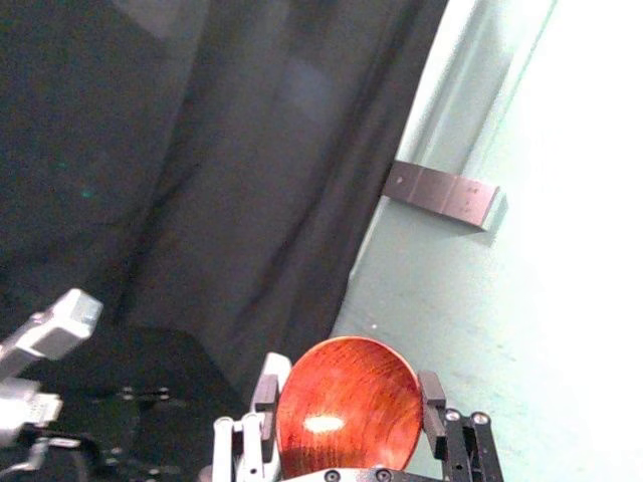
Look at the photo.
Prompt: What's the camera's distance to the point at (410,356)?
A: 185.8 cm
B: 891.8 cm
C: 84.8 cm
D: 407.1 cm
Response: C

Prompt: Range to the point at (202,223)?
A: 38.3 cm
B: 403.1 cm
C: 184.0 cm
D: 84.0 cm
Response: D

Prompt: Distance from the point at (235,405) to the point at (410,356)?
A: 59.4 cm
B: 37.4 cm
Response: B

